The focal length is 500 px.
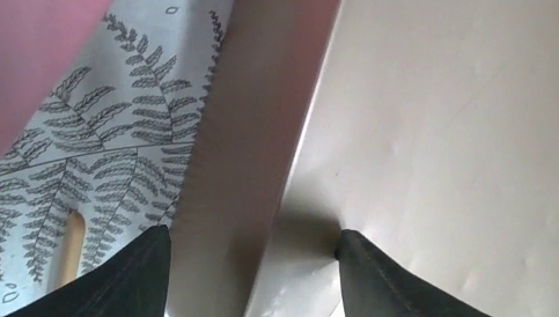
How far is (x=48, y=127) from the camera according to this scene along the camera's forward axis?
15.9 cm

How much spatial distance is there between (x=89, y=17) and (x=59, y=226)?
0.253 feet

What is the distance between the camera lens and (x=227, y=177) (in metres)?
0.164

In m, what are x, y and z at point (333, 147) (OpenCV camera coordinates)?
(0.016, -0.003, 0.145)

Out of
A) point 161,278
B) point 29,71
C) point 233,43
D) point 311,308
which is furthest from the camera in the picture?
point 233,43

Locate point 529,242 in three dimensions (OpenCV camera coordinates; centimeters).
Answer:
(9.7, 3.3, 19.4)

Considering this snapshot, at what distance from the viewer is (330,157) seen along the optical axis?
0.145 meters

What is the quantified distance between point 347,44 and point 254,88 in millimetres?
36

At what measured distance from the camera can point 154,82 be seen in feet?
0.569

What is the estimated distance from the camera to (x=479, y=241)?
0.594ft

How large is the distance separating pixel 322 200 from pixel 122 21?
0.287 feet

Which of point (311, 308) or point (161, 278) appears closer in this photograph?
point (161, 278)

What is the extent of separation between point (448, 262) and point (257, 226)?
0.074 meters

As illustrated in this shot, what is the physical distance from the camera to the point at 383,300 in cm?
9.5

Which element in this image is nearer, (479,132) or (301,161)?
(301,161)

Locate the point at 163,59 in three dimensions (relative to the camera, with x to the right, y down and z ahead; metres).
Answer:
(-0.040, -0.034, 0.173)

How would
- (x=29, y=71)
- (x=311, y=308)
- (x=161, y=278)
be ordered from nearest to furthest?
1. (x=29, y=71)
2. (x=161, y=278)
3. (x=311, y=308)

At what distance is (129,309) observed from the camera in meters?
0.100

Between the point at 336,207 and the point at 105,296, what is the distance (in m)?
0.077

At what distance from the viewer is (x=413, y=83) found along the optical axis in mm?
154

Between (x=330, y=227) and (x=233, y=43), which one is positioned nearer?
(x=330, y=227)

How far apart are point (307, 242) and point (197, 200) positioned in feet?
0.161

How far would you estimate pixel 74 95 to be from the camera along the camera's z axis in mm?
161
